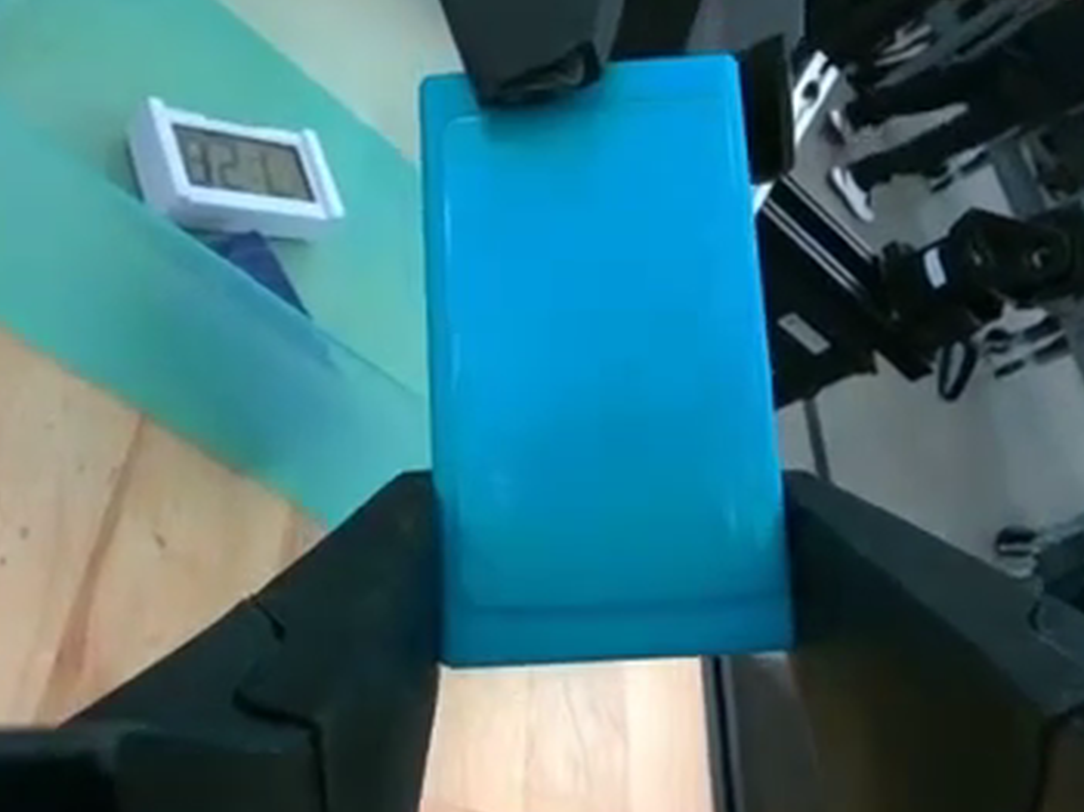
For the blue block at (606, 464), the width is 0.03 m.
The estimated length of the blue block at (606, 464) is 0.06 m.
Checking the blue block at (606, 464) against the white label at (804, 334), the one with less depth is the blue block.
